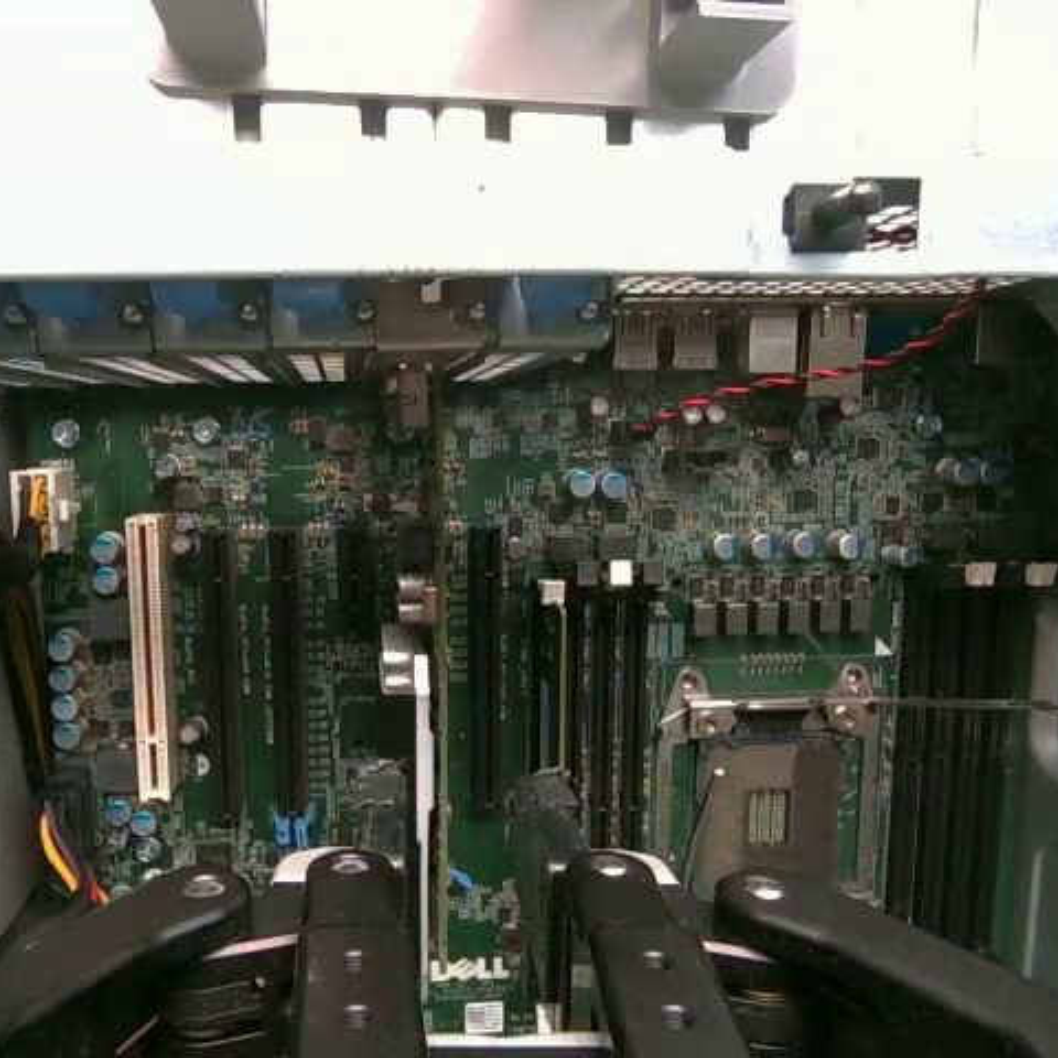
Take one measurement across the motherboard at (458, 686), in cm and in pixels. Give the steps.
True size ≈ 27.2 cm
Endpoints: (53, 741), (901, 628)
Size in pixels = √((901 - 53)² + (741 - 628)²) = 855 px
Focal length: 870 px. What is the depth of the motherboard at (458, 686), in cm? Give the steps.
Distance from the camera = focal length × true size / size in pixels = 870 × 27.2 / 855 = 27.7 cm
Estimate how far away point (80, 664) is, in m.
0.264
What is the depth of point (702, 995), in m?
0.078
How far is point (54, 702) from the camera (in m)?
0.259
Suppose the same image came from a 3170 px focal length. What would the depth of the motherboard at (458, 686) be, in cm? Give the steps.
Distance from the camera = focal length × true size / size in pixels = 3170 × 27.2 / 855 = 100.8 cm
